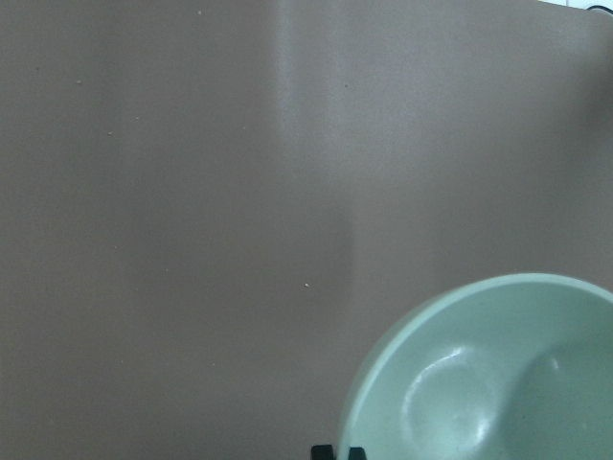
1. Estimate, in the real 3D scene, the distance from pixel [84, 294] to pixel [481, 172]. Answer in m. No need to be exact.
0.28 m
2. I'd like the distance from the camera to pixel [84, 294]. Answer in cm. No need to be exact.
25 cm
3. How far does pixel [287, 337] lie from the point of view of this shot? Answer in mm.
282 mm
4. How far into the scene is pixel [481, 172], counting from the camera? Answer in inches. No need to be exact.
13 in
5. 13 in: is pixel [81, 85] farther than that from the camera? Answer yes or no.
no
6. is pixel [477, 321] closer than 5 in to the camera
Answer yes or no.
no
